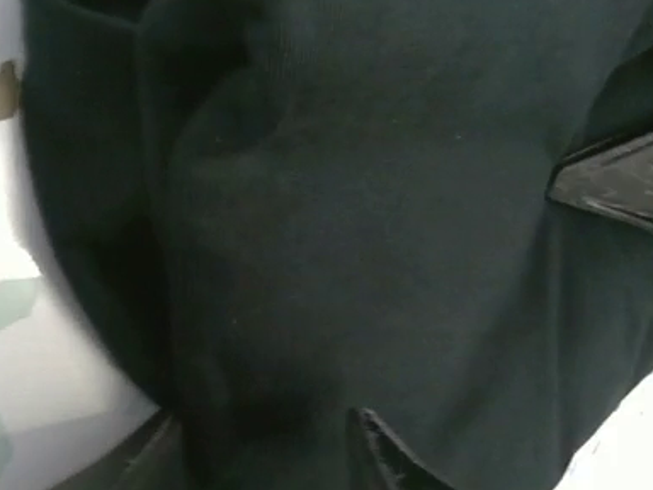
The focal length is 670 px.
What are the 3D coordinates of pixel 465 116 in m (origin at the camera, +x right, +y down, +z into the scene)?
(0.034, -0.031, 0.168)

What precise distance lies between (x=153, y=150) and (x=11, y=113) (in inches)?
0.91

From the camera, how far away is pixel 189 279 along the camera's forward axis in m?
0.12

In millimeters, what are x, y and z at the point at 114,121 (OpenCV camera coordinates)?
(-35, -20, 110)

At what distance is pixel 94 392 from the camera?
128mm

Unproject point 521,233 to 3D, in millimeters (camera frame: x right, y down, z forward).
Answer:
(62, -3, 216)

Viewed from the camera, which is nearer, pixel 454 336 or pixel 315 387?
pixel 315 387

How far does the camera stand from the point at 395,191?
160 millimetres

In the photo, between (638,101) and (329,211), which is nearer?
(329,211)

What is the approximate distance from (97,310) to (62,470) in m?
0.03

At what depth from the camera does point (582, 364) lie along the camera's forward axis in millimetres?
265

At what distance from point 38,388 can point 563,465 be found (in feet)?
0.75

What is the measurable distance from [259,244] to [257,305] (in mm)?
13

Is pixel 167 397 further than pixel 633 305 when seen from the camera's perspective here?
No

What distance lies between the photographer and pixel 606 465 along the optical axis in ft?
1.38

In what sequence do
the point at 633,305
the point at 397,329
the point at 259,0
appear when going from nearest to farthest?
the point at 259,0 < the point at 397,329 < the point at 633,305

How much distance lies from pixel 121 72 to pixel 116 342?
5.1cm

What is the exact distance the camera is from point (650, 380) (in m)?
0.45

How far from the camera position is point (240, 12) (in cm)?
11.0

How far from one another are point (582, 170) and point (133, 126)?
0.17 meters

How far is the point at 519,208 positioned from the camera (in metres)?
0.21

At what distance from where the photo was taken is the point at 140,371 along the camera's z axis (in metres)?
0.13

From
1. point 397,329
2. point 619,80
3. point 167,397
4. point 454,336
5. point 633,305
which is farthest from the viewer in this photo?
point 633,305
